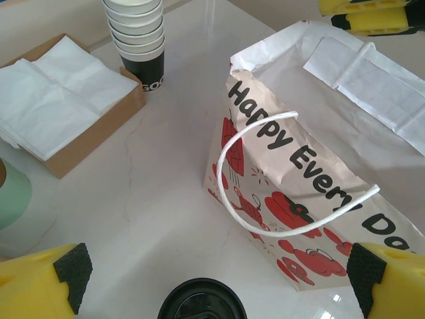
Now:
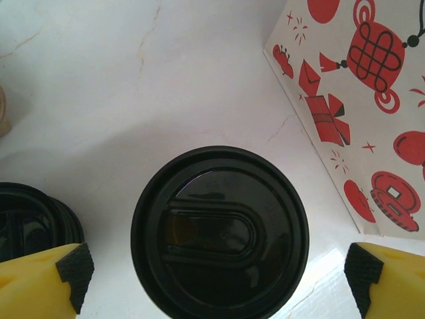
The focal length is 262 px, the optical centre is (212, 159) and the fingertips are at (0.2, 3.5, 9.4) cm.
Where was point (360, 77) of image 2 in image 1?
[250, 216]
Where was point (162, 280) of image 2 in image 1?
out of view
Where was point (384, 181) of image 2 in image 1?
[287, 261]
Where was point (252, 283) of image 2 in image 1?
out of view
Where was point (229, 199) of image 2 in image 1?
[203, 309]
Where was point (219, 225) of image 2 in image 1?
out of view
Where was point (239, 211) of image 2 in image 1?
[208, 314]
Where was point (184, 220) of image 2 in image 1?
out of view
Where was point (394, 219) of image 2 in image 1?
[303, 280]
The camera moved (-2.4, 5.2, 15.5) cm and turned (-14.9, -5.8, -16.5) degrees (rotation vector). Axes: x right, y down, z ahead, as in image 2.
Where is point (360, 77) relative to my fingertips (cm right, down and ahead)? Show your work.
Same point in image 1: (250, 216)
Lens distortion: small
Corrected for the turn = (250, 216) rotated by (14.9, 5.8, 16.5) degrees = (268, 160)
Disparity in x = 268 - 360 = -92 px
Pixels from centre = 268 - 212 = 56 px
Depth = (focal length × move right - pixels from centre × move ahead) / disparity = (262 × (-2.4) - 56 × 15.5) / (-92) = (-628.8 - 868) / (-92) = -1496.8 / (-92) = 16.3 cm
Right of the camera = (x - centre x) × depth / focal length = (360 - 212) × 16.3 / 262 = 9.2 cm
Down from the camera = (y - centre y) × depth / focal length = (77 - 159) × 16.3 / 262 = -5.1 cm
From the fingertips = (right, down, depth) - fingertips = (9.2, -5.1, 16.3) - (0.2, 3.5, 9.4) = (9.0, -8.6, 6.9) cm
Between the fingers? no
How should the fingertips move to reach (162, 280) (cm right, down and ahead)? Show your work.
Same point in image 1: out of view, so can't triangulate
Depth ≈ 11.8 cm
Right of the camera = (x - centre x) × depth / focal length = (162 - 212) × 11.8 / 262 = -2.3 cm
Down from the camera = (y - centre y) × depth / focal length = (280 - 159) × 11.8 / 262 = 5.4 cm
From the fingertips = (right, down, depth) - fingertips = (-2.3, 5.4, 11.8) - (0.2, 3.5, 9.4) = (-2.5, 1.9, 2.4) cm
Between the fingers? no
